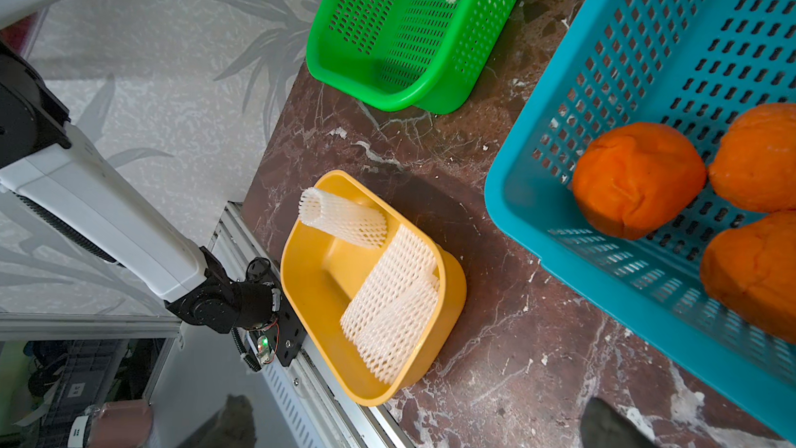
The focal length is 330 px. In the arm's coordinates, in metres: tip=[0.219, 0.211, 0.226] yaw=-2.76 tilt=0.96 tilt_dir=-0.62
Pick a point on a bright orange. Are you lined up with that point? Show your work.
Bright orange: pixel (640, 175)
Where the gripper would land if lowered vertically: (582, 362)
Error right in the picture ≈ 0.061 m
Error up in the picture ≈ 0.107 m
Picture right, in the arm's axes = (cos(yaw), sin(yaw)) = (cos(-2.76), sin(-2.76)) = (-0.928, -0.372)
Picture up, in the arm's axes = (-sin(yaw), cos(yaw)) = (0.372, -0.928)
Move = error right × picture right + error up × picture up = 0.061 × (-0.928, -0.372) + 0.107 × (0.372, -0.928) = (-0.017, -0.122) m
Goal = tip + move = (0.219, 0.211) + (-0.017, -0.122) = (0.202, 0.089) m
Length of the move = √((-0.017)² + (-0.122)²) = 0.123 m
Lined up (within 0.02 m)? 0.123 ≥ 0.02, so no
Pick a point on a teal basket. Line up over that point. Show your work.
Teal basket: pixel (724, 21)
Where the gripper would land if lowered vertically: (582, 362)
Error right in the picture ≈ 0.129 m
Error up in the picture ≈ 0.230 m
Picture right, in the arm's axes = (cos(yaw), sin(yaw)) = (cos(-2.76), sin(-2.76)) = (-0.928, -0.372)
Picture up, in the arm's axes = (-sin(yaw), cos(yaw)) = (0.372, -0.928)
Move = error right × picture right + error up × picture up = 0.129 × (-0.928, -0.372) + 0.230 × (0.372, -0.928) = (-0.034, -0.261) m
Goal = tip + move = (0.219, 0.211) + (-0.034, -0.261) = (0.185, -0.050) m
Length of the move = √((-0.034)² + (-0.261)²) = 0.263 m
Lined up to begin with (within 0.02 m)? 0.263 ≥ 0.02, so no
